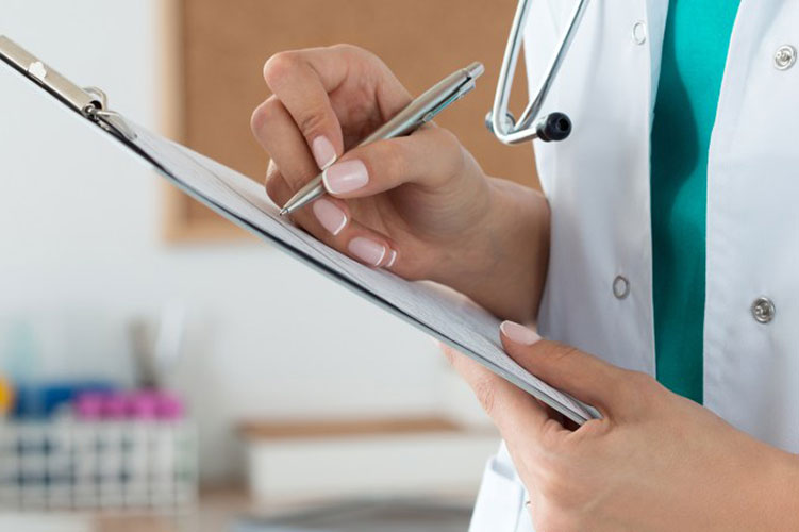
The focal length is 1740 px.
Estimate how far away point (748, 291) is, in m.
0.91
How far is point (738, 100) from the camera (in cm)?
91.6
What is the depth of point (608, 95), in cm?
101.1
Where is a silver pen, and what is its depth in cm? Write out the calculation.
Pixel: (401, 122)
Opposite edges: (280, 212), (482, 65)
Size in the image = √((482 - 280)² + (212 - 65)²) = 250 px
True size ≈ 13.3 cm
Distance = focal length · true size / size in the image = 1740 · 13.3 / 250 = 92.6 cm
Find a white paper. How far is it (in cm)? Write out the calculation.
Pixel: (346, 270)
Opposite edges: (126, 120), (595, 414)
Size in the image = √((595 - 126)² + (414 - 120)²) = 554 px
True size ≈ 26.2 cm
Distance = focal length · true size / size in the image = 1740 · 26.2 / 554 = 82.3 cm
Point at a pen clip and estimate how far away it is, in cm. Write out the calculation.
Pixel: (450, 99)
Opposite edges: (421, 122), (473, 80)
Size in the image = √((473 - 421)² + (122 - 80)²) = 67 px
True size ≈ 3.6 cm
Distance = focal length · true size / size in the image = 1740 · 3.6 / 67 = 93.5 cm
